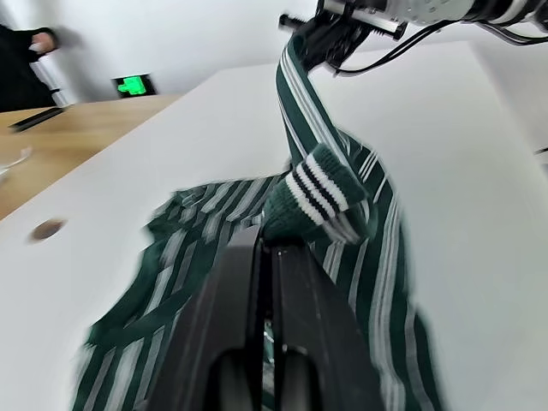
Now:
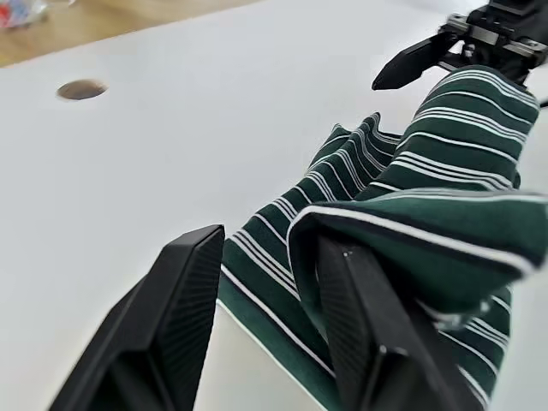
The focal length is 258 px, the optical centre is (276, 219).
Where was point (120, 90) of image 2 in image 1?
[79, 216]
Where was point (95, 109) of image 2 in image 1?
[62, 238]
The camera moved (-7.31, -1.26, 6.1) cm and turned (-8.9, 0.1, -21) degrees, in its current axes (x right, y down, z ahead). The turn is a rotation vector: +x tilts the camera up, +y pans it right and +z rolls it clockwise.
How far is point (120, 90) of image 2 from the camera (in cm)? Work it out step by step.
Same point in image 1: (79, 216)
Lens distortion: small
With the camera's turn undone = (79, 216) rotated by (8.9, -0.1, 21) degrees = (93, 103)
Shift in x = 93 − 120 = -27 px
Pixels from centre = 93 − 276 = -183 px
Depth = (focal length × move right − pixels from centre × move ahead) ÷ shift = (258 × (-7.31) − (-183) × 6.1) ÷ (-27) = (-1885.98 − (-1116.3)) ÷ (-27) = -769.68 ÷ (-27) = 28.5 cm
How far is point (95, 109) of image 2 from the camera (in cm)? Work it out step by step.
Same point in image 1: (62, 238)
Lens distortion: small
With the camera's turn undone = (62, 238) rotated by (8.9, -0.1, 21) degrees = (71, 118)
Shift in x = 71 − 95 = -24 px
Pixels from centre = 71 − 276 = -205 px
Depth = (focal length × move right − pixels from centre × move ahead) ÷ shift = (258 × (-7.31) − (-205) × 6.1) ÷ (-24) = (-1885.98 − (-1250.5)) ÷ (-24) = -635.48 ÷ (-24) = 26.5 cm
